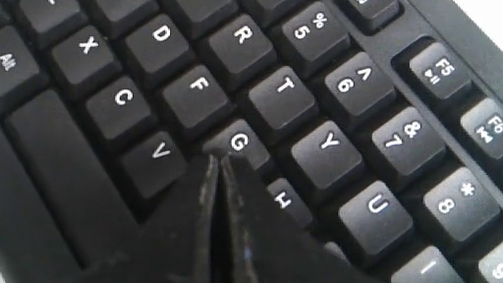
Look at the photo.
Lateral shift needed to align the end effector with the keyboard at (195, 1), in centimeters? left 0.6 centimetres
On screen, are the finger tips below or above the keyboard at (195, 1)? below
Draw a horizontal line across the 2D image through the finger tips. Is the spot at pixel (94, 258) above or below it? below
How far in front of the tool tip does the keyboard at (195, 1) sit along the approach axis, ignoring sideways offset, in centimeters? approx. 3.9 centimetres
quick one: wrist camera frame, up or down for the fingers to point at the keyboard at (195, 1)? up
